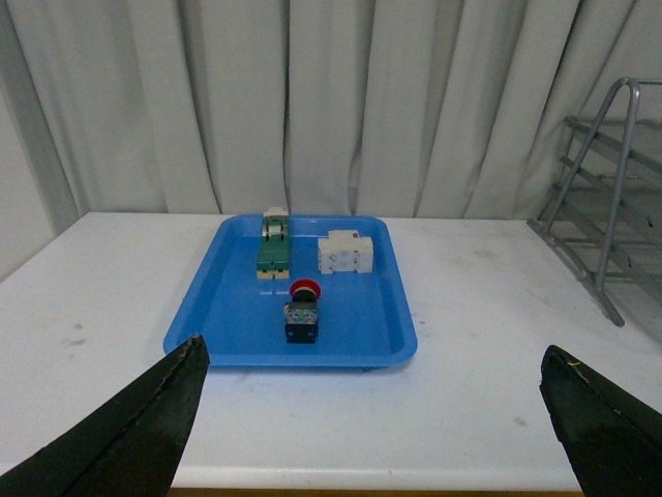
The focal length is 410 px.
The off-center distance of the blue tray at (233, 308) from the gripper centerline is 132 millimeters to the left.
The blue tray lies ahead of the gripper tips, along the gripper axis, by 345 millimeters.
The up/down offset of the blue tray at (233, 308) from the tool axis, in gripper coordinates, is 253 millimeters down.
